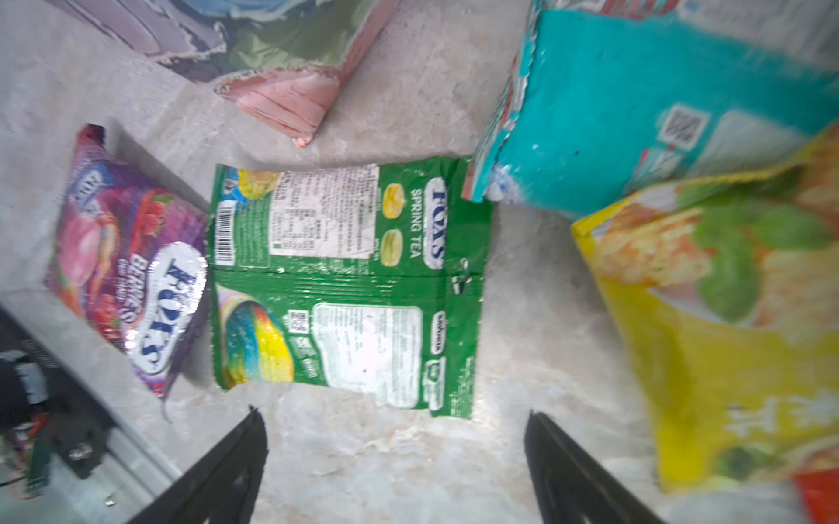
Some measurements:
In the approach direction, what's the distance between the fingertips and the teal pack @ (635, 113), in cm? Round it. 6 cm ahead.
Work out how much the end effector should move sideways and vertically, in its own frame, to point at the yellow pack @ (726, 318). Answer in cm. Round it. Move 10 cm right and 3 cm up.
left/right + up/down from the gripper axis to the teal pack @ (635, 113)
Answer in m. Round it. Go 0.09 m right and 0.08 m up.
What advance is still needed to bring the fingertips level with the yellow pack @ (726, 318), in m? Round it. Roughly 0.01 m ahead of the tips.
